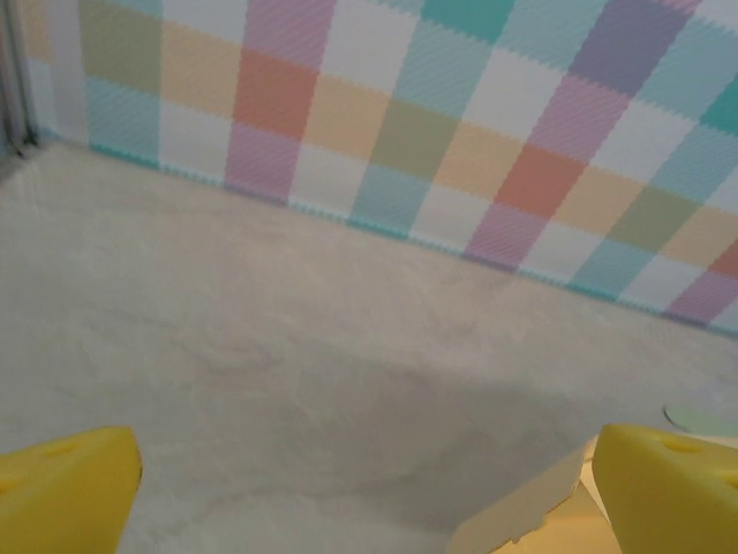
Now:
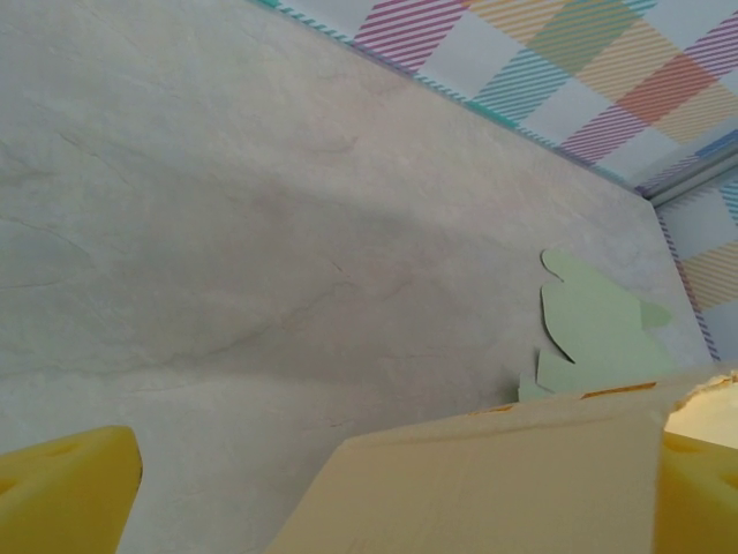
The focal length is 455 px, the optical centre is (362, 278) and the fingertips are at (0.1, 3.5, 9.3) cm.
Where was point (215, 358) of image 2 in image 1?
[388, 488]
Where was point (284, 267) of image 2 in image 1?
[432, 421]
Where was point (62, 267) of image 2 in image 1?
[291, 421]
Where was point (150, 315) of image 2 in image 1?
[344, 455]
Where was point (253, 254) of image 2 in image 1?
[408, 412]
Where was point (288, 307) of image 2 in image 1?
[438, 452]
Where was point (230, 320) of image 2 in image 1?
[396, 460]
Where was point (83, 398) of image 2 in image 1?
[306, 511]
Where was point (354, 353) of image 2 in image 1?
[495, 491]
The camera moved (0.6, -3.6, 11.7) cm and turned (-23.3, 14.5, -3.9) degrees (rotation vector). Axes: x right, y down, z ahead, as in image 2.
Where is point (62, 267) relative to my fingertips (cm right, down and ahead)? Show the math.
Same point in image 1: (291, 421)
Lens distortion: small
Corrected for the turn = (291, 421) rotated by (23.3, -14.5, 3.9) degrees = (166, 225)
Shift in x = 166 - 62 = 104 px
Pixels from centre = 166 - 362 = -196 px
Depth = (focal length × move right - pixels from centre × move ahead) / shift = (455 × 0.6 - (-196) × 11.7) / 104 = (273 - (-2293.2)) / 104 = 2566.2 / 104 = 24.7 cm
Right of the camera ≈ -16.5 cm
Down from the camera ≈ -0.6 cm
Offset = (right, down, depth) - fingertips = (-16.5, -0.6, 24.7) - (0.1, 3.5, 9.3) = (-16.6, -4.1, 15.4) cm
Between the fingers? no
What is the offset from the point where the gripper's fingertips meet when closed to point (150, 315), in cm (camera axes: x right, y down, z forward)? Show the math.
Same point in image 1: (344, 455)
Lens distortion: small
Corrected for the turn = (344, 455) rotated by (23.3, -14.5, 3.9) degrees = (223, 259)
Shift in x = 223 - 150 = 73 px
Pixels from centre = 223 - 362 = -139 px
Depth = (focal length × move right - pixels from centre × move ahead) / shift = (455 × 0.6 - (-139) × 11.7) / 73 = (273 - (-1626.3)) / 73 = 1899.3 / 73 = 26.0 cm
Right of the camera = (x - centre x) × depth / focal length = (150 - 362) × 26.0 / 455 = -12.1 cm
Down from the camera = (y - centre y) × depth / focal length = (315 - 278) × 26.0 / 455 = 2.1 cm
Offset = (right, down, depth) - fingertips = (-12.1, 2.1, 26.0) - (0.1, 3.5, 9.3) = (-12.2, -1.4, 16.7) cm
Between the fingers? no
